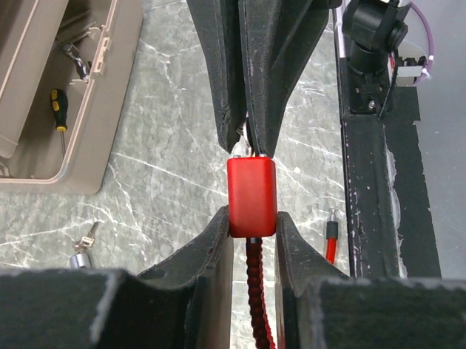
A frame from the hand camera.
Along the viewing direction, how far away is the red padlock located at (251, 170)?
120 mm
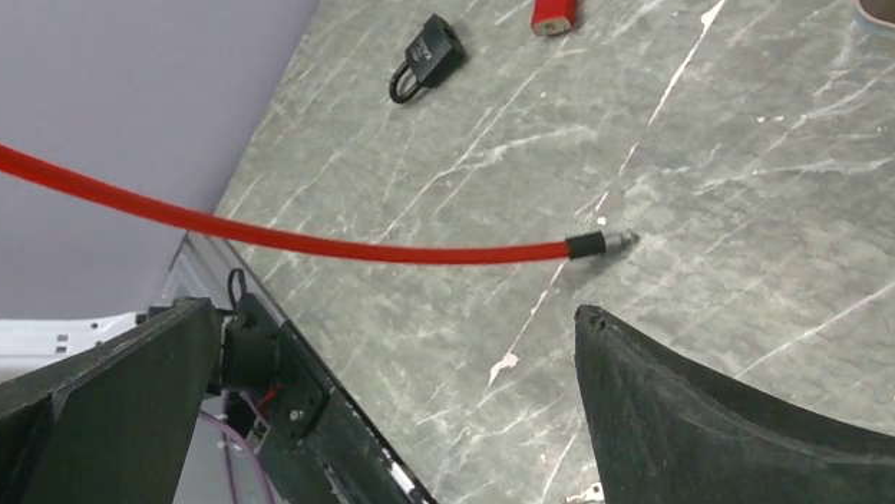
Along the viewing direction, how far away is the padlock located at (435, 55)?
587 mm
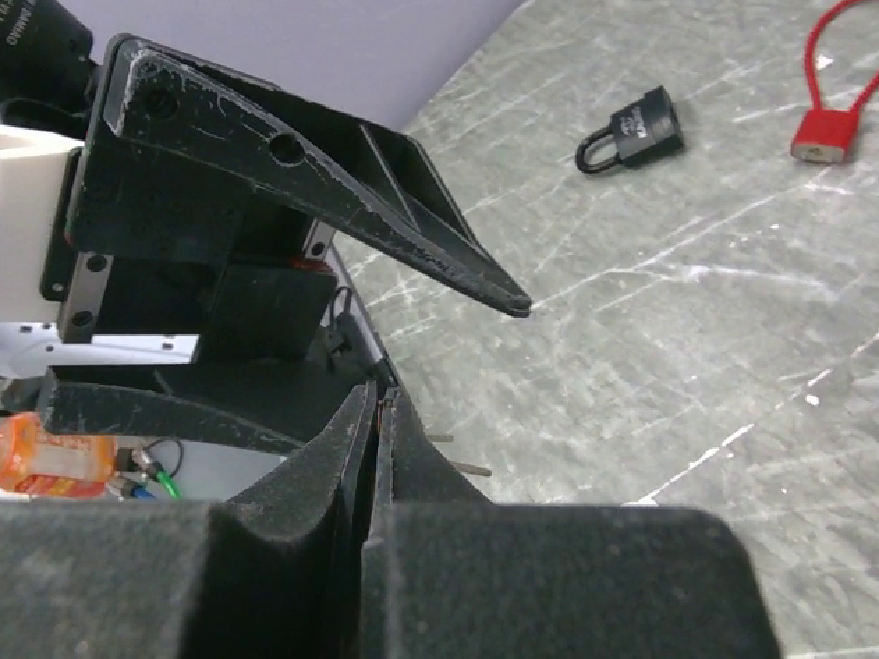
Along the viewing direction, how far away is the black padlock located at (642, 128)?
496 mm
